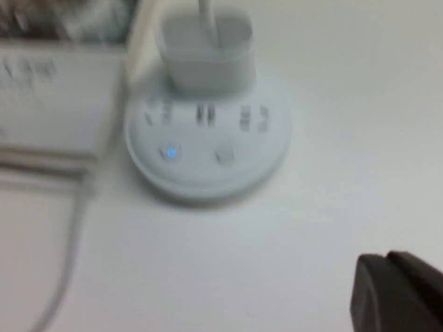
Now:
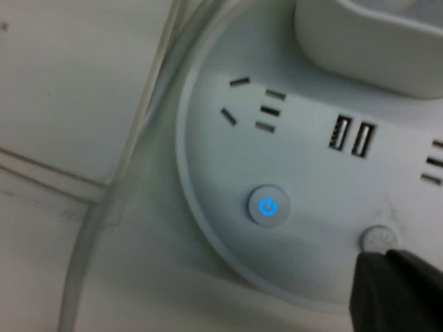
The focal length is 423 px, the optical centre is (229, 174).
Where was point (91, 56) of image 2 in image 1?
[80, 103]
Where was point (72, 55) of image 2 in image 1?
[71, 105]
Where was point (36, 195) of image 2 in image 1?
[54, 190]
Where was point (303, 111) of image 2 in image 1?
[181, 109]
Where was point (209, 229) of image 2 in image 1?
[145, 172]
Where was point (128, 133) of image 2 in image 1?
[99, 131]
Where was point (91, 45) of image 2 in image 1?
[79, 99]
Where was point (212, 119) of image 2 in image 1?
[140, 121]
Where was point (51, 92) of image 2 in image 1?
[62, 121]
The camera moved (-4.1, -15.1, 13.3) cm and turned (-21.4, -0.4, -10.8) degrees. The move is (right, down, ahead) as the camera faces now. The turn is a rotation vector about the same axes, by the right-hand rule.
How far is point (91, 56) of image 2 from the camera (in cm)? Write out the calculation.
Match in image 1: (80, 103)
Lens distortion: small
Without the rotation = (80, 103) rotated by (21.4, 0.4, 10.8) degrees = (94, -111)
Parallax in y = -111 - 56 = -167 px
Pixels from centre = -111 - 174 = -285 px
Depth = (focal length · move down - pixels from centre · move ahead) / parallax = (423 · (-15.1) - (-285) · 13.3) / (-167) = (-6387.3 - (-3790.5)) / (-167) = -2596.8 / (-167) = 15.5 cm
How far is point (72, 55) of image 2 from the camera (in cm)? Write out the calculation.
Match in image 1: (71, 105)
Lens distortion: small
Without the rotation = (71, 105) rotated by (21.4, 0.4, 10.8) degrees = (84, -111)
Parallax in y = -111 - 55 = -166 px
Pixels from centre = -111 - 174 = -285 px
Depth = (focal length · move down - pixels from centre · move ahead) / parallax = (423 · (-15.1) - (-285) · 13.3) / (-166) = (-6387.3 - (-3790.5)) / (-166) = -2596.8 / (-166) = 15.6 cm
